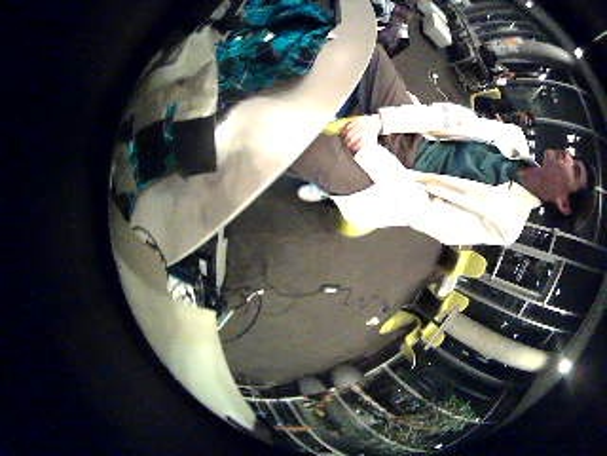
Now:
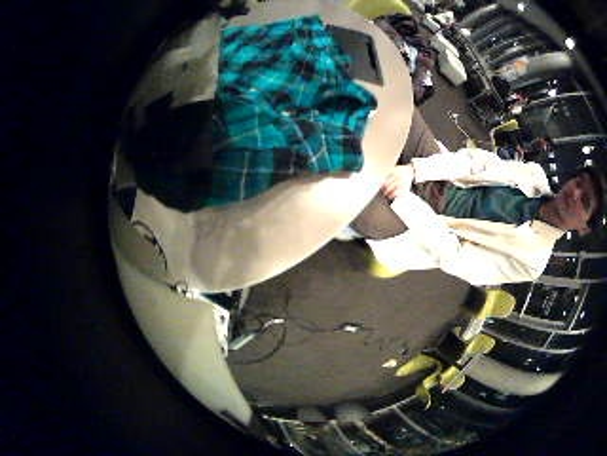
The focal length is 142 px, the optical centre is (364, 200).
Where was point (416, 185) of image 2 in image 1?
[383, 136]
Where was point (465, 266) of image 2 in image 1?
[436, 224]
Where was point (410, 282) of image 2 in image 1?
[381, 240]
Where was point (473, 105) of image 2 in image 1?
[455, 69]
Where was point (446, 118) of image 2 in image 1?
[425, 77]
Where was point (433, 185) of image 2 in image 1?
[402, 138]
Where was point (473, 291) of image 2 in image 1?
[444, 250]
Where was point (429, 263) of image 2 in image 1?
[398, 219]
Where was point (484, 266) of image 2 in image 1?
[456, 224]
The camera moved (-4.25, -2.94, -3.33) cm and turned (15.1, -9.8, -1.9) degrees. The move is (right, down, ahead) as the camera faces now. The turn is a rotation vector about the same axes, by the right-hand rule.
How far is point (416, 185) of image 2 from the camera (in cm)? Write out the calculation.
Match in image 1: (383, 136)
Lens distortion: small
With the camera's turn undone = (383, 136) rotated by (-15.1, 9.8, 1.9) degrees = (408, 177)
Shift in x = 408 − 416 = -8 px, too small to triangulate
Estimated depth ≈ 54.3 cm
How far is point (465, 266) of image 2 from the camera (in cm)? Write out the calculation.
Match in image 1: (436, 224)
Lens distortion: too large to triangulate
Estimated depth ≈ 36.4 cm
